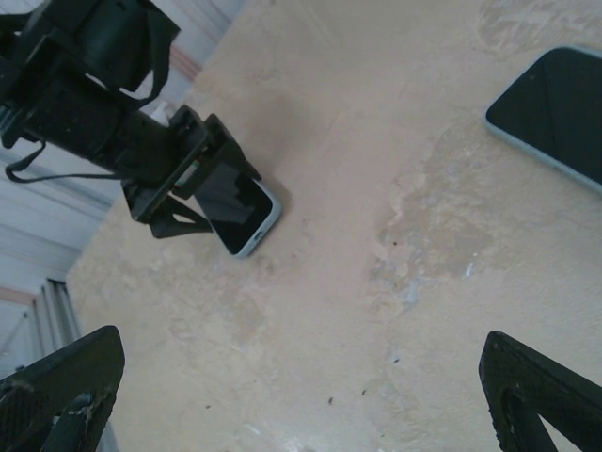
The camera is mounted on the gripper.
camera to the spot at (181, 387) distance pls roughly 36.5 cm
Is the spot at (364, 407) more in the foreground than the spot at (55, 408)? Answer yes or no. no
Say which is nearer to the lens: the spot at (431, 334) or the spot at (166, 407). the spot at (431, 334)
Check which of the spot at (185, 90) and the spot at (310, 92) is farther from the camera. the spot at (185, 90)
